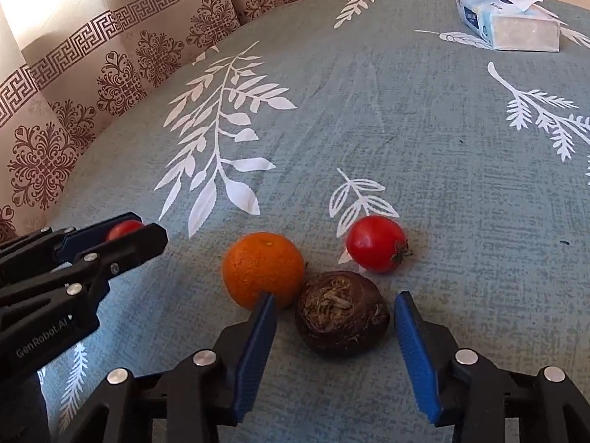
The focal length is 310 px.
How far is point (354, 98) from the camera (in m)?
0.246
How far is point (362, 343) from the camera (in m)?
0.112
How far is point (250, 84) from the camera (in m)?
0.319
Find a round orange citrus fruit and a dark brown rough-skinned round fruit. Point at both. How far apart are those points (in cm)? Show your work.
Round orange citrus fruit: at (264, 276), depth ≈ 12.5 cm
Dark brown rough-skinned round fruit: at (341, 319), depth ≈ 11.2 cm
Gap in the image plane ≈ 3.5 cm
Depth gap = 12.5 - 11.2 = 1.3 cm
Straight-line distance = √(gap in the image plane² + depth gap²) = √(3.5² + 1.3²) = 3.7 cm
